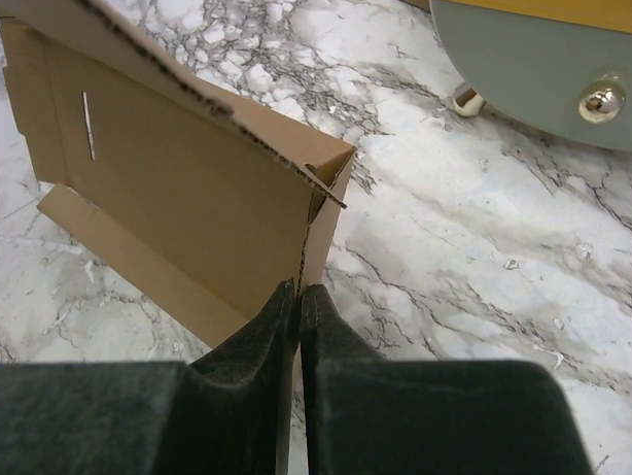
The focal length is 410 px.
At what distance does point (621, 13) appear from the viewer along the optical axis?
7.50 inches

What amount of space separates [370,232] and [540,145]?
0.460ft

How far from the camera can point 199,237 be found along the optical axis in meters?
0.214

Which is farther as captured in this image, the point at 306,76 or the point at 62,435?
the point at 306,76

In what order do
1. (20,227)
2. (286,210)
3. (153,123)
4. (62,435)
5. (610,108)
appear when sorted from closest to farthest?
1. (62,435)
2. (286,210)
3. (153,123)
4. (610,108)
5. (20,227)

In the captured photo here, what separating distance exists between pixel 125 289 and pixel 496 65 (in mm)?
283

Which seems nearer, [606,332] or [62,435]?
[62,435]

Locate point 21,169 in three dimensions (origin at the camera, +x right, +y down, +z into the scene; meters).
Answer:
(-0.260, -0.060, 0.356)

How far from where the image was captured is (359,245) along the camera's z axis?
26.9cm

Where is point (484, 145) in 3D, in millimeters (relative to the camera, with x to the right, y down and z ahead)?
(123, -67, 294)

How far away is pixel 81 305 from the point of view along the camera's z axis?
277 mm

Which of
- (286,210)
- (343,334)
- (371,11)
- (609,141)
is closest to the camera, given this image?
(343,334)

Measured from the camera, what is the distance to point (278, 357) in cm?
8.7

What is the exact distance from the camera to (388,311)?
0.243 metres

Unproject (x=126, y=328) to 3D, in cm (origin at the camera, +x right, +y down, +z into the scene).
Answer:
(-12.4, 5.9, 26.3)

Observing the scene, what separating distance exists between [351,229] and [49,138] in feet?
0.671

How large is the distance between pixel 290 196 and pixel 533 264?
16.9cm

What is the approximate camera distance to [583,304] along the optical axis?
0.228m

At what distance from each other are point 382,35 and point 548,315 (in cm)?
28.2

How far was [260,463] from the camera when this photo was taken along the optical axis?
2.68 inches

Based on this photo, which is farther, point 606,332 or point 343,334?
point 606,332

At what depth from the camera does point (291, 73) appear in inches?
14.39

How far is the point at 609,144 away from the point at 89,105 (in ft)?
1.019
